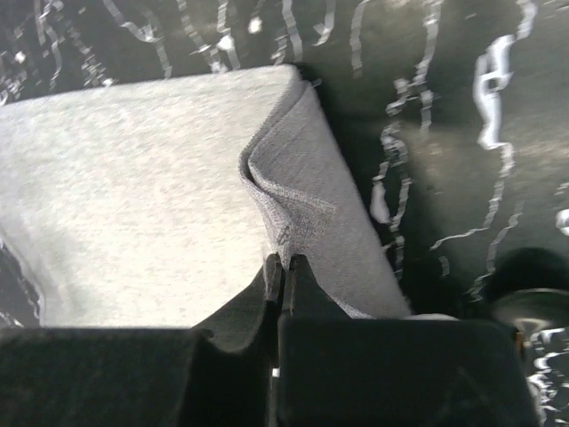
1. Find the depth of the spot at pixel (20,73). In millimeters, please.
Approximately 291 millimeters
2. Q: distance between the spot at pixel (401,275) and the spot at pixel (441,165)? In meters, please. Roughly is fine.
Approximately 0.08 meters
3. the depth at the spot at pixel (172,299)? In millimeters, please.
Approximately 354 millimeters
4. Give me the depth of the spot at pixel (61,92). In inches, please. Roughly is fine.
Approximately 11 inches
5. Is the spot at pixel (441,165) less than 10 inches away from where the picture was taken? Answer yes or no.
Yes
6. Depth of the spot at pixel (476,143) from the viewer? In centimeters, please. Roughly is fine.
Approximately 19 centimeters
